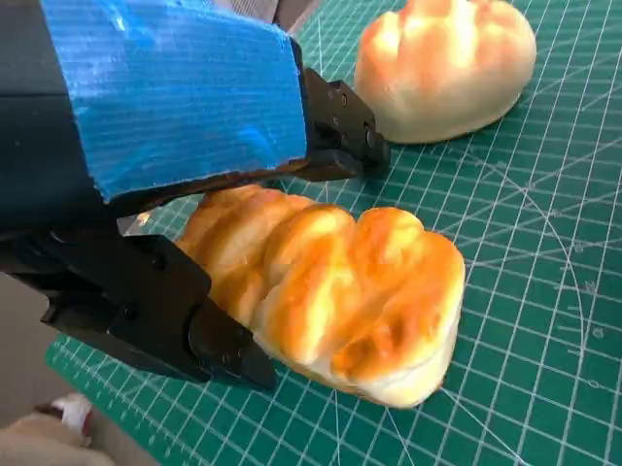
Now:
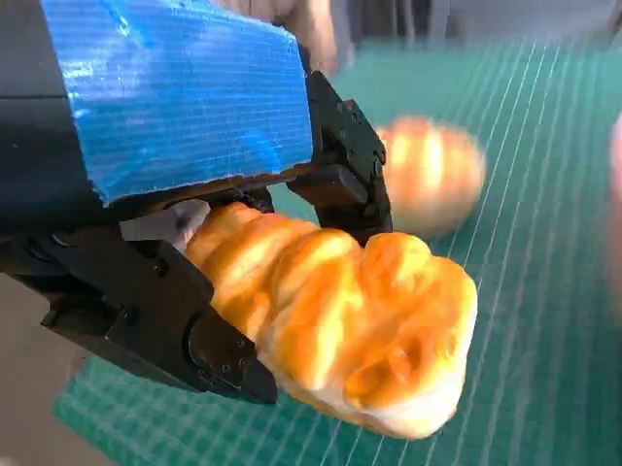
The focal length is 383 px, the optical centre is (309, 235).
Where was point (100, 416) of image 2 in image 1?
[89, 366]
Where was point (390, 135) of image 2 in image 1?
[403, 15]
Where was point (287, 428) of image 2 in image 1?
[281, 378]
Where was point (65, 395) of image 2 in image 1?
[58, 344]
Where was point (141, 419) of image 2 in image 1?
[128, 369]
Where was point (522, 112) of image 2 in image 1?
out of view
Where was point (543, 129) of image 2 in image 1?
out of view
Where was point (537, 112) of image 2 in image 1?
out of view
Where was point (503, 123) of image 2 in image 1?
out of view
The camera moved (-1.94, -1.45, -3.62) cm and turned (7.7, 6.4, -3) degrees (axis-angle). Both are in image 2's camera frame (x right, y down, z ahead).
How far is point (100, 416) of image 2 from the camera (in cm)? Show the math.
In image 1: (89, 366)
Lens distortion: small
Without the rotation = (89, 366) rotated by (-7.7, -6.4, 3) degrees = (3, 425)
Shift in x = 3 - 100 = -97 px
Pixels from centre = 3 - 309 = -306 px
Depth = (focal length × move right - pixels from centre × move ahead) / shift = (383 × (-1.94) - (-306) × (-3.62)) / (-97) = (-743.02 - 1107.72) / (-97) = -1850.74 / (-97) = 19.1 cm
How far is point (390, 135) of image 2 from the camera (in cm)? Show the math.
In image 1: (403, 15)
Lens distortion: small
Without the rotation = (403, 15) rotated by (-7.7, -6.4, 3) degrees = (363, 86)
Shift in y = 86 - 135 = -49 px
Pixels from centre = 86 - 235 = -149 px
Depth = (focal length × move down - pixels from centre × move ahead) / shift = (383 × (-1.45) - (-149) × (-3.62)) / (-49) = (-555.35 - 539.38) / (-49) = -1094.73 / (-49) = 22.3 cm
